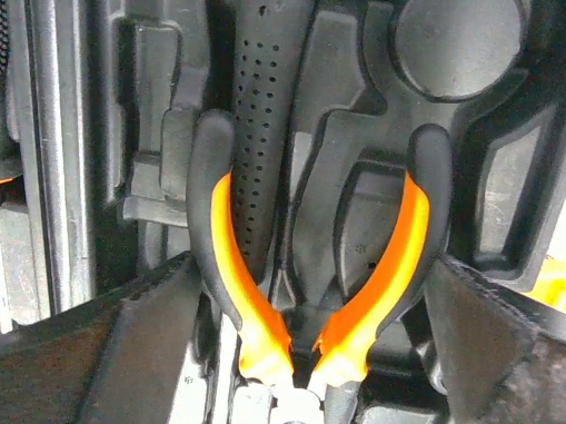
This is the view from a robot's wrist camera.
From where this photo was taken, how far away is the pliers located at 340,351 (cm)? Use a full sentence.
From the viewpoint of this photo, the pliers located at 340,351 is 13.5 cm away.
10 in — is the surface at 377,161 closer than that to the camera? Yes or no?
yes
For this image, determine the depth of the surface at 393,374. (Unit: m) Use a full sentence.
The camera sees the surface at 393,374 at a depth of 0.176 m.
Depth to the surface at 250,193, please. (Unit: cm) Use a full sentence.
The camera sees the surface at 250,193 at a depth of 13.9 cm.
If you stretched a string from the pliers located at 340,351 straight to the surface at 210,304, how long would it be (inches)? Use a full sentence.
A string stretched from the pliers located at 340,351 to the surface at 210,304 would measure 2.1 in.
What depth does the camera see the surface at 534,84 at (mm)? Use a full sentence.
Seen from the camera, the surface at 534,84 lies at a depth of 124 mm.
